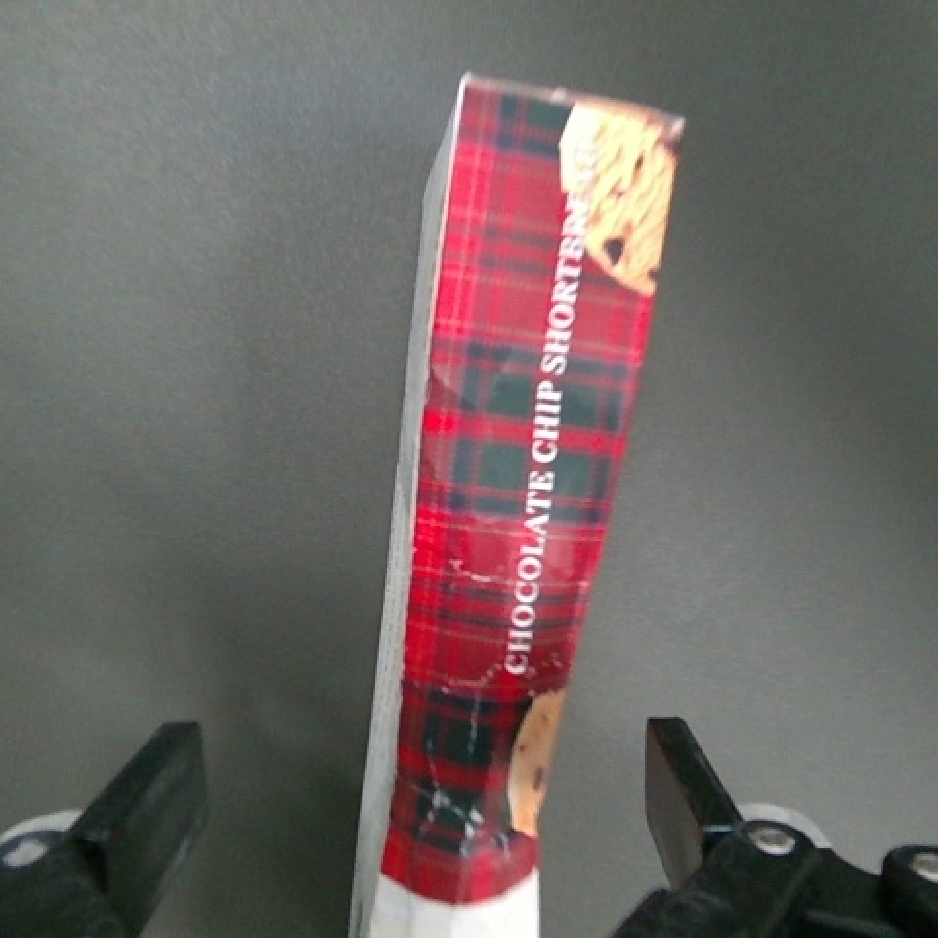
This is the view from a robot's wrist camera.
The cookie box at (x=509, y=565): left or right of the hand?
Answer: right
